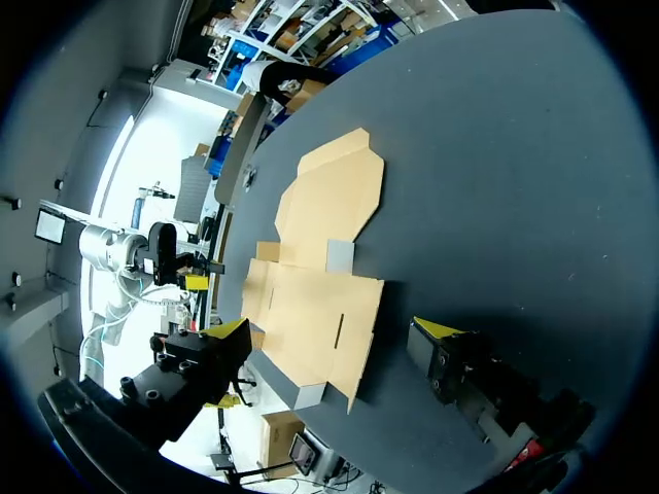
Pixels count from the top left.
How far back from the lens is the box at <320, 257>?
12.1 inches
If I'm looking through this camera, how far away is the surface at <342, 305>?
10.0 inches
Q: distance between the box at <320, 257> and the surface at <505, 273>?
9.2 inches
